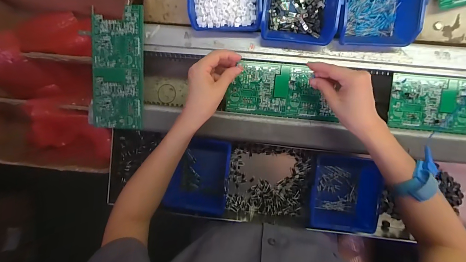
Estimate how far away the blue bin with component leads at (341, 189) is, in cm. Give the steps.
Edge pixels: (346, 155), (346, 231)
Actual size ≈ 14.8 cm
Size in pixels = 231 − 155 = 76 px
Focal length ≈ 240 px
Distance = focal length × actual size ÷ size in pixels = 240 × 14.8 ÷ 76 = 46.7 cm
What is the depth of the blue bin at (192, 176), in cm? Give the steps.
Edge pixels: (205, 138), (192, 211)
Actual size ≈ 14.6 cm
Size in pixels = √((205 − 192)² + (211 − 138)²) = 74 px
Distance = focal length × actual size ÷ size in pixels = 240 × 14.6 ÷ 74 = 47.4 cm
